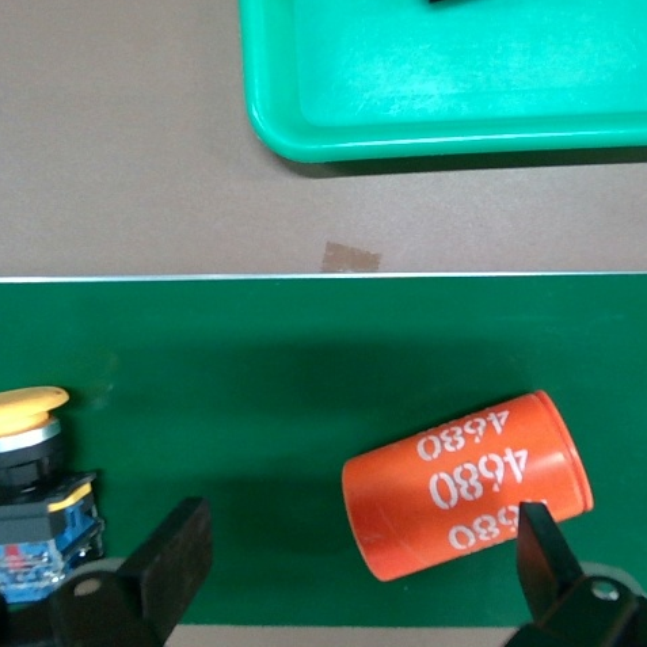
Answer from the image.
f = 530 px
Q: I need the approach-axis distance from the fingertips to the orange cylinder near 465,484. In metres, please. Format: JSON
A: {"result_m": 0.016}
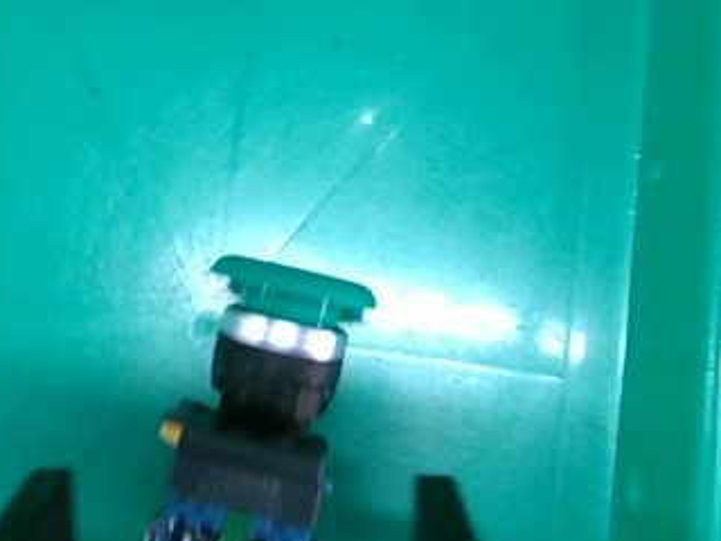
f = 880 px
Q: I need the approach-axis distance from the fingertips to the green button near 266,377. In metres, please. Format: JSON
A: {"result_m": 0.032}
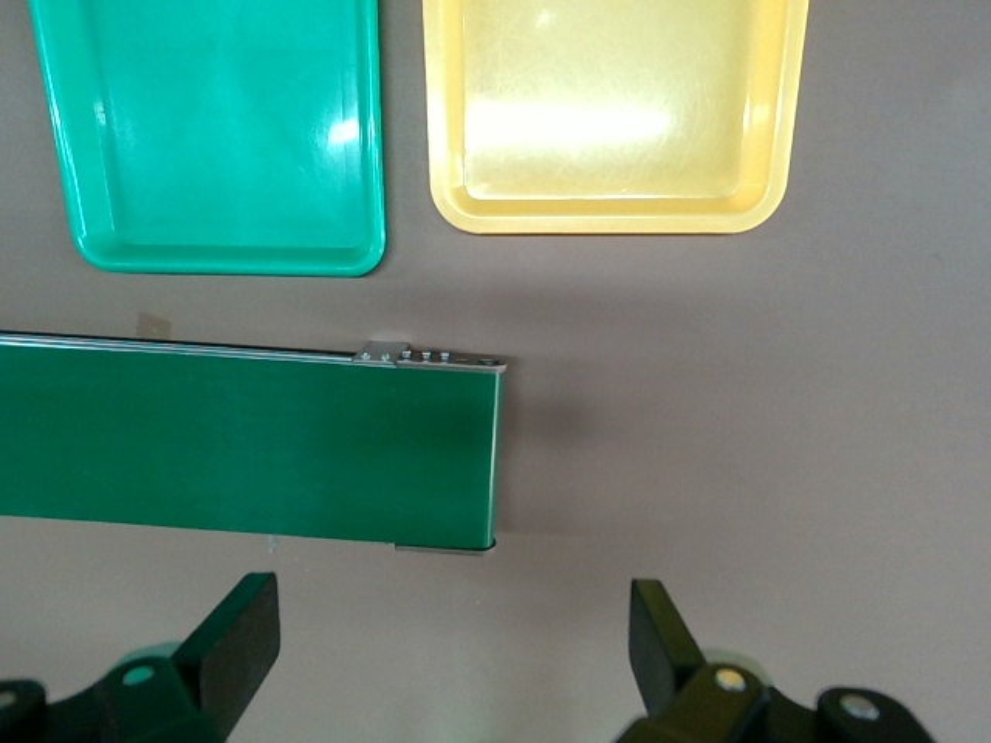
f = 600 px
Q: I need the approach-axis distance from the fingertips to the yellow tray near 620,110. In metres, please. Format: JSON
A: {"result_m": 0.317}
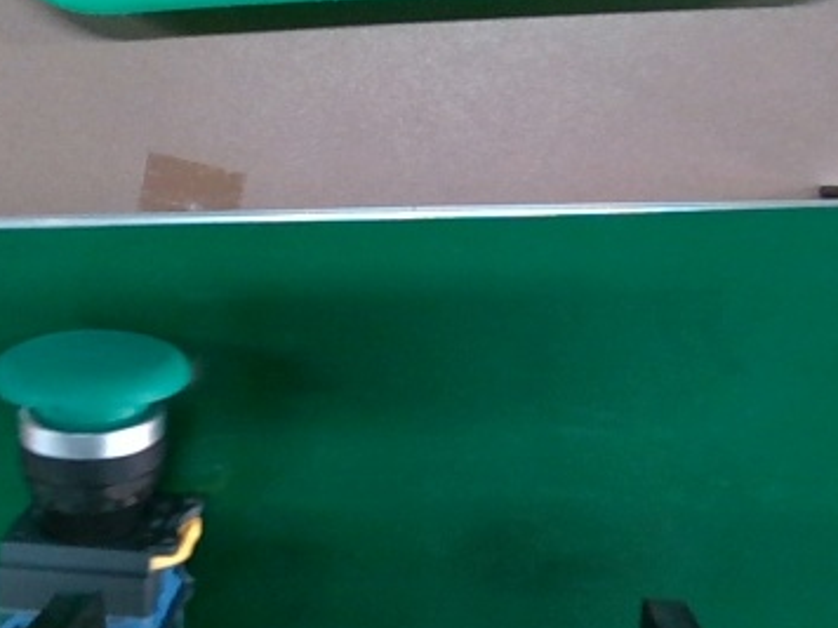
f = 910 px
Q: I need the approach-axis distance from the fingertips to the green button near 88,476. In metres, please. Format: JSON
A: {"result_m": 0.022}
